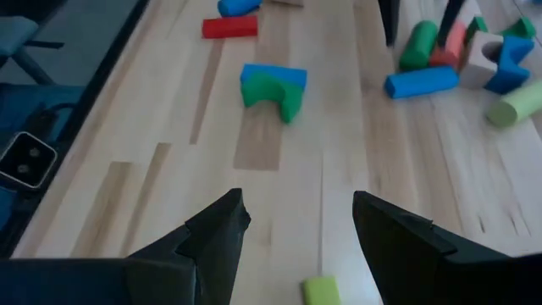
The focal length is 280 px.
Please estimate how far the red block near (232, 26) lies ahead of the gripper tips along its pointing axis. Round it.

The red block near (232, 26) is 31 centimeters ahead.

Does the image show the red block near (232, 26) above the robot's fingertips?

Yes.

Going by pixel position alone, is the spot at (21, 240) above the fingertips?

No.

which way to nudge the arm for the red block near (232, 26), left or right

Left, no doubt.

